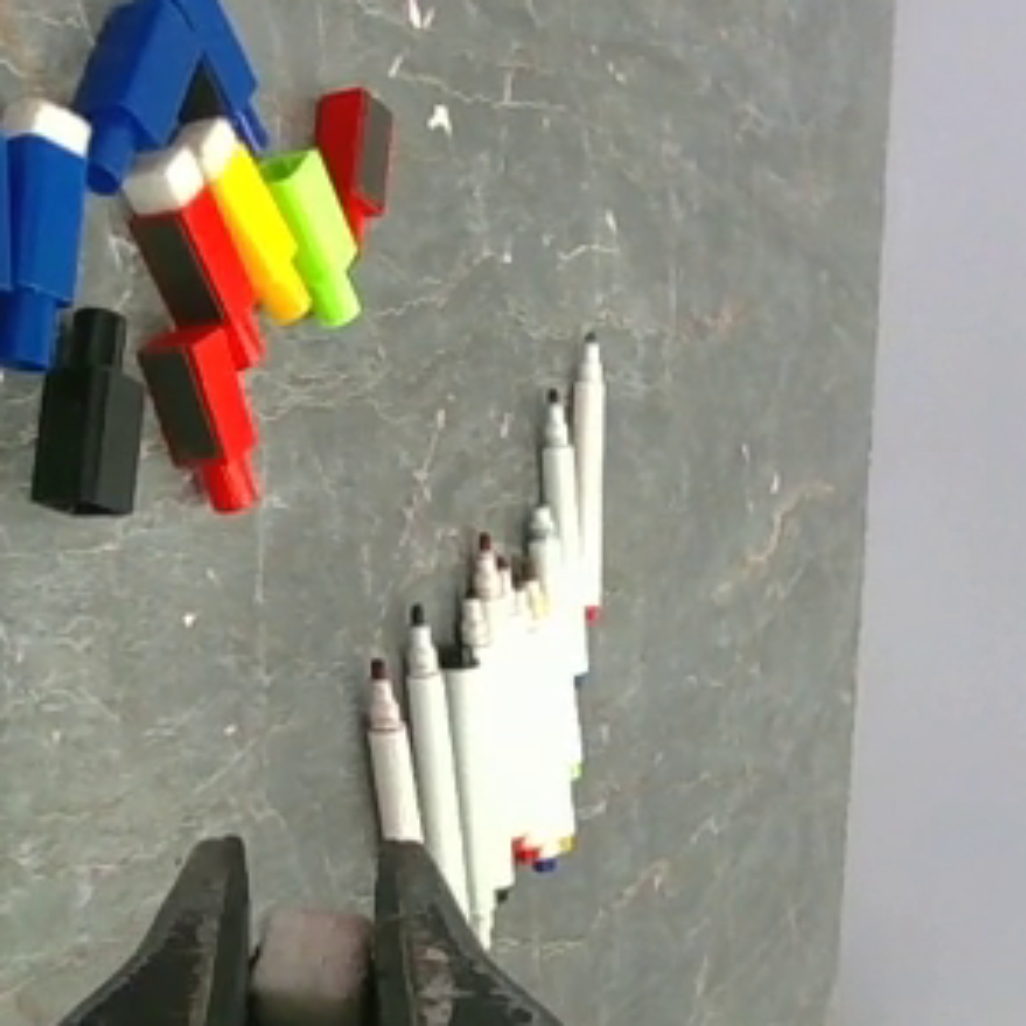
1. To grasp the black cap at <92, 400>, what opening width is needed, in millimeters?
16 mm
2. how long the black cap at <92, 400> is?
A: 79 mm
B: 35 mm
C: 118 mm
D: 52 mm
B
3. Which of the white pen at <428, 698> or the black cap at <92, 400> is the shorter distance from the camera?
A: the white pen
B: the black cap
B
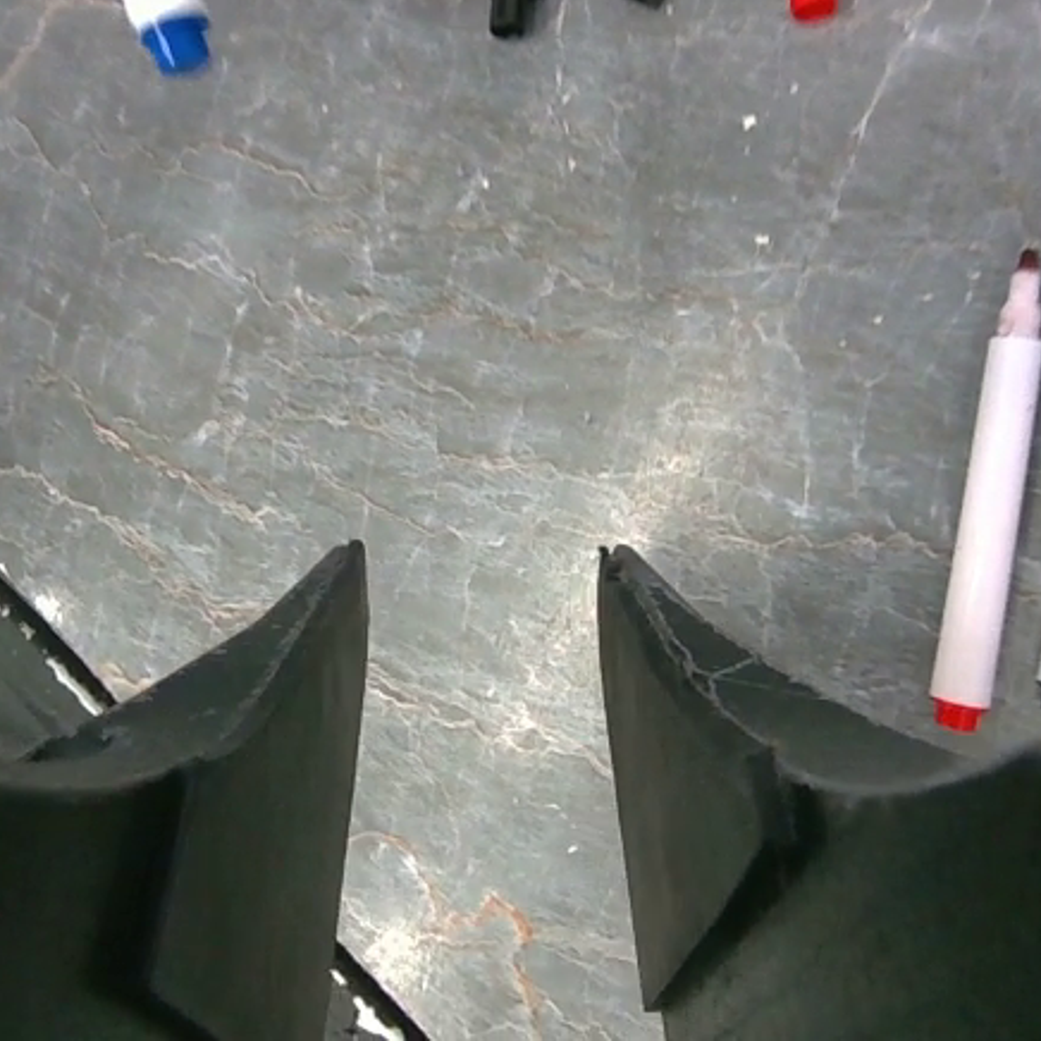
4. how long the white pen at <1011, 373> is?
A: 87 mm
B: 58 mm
A
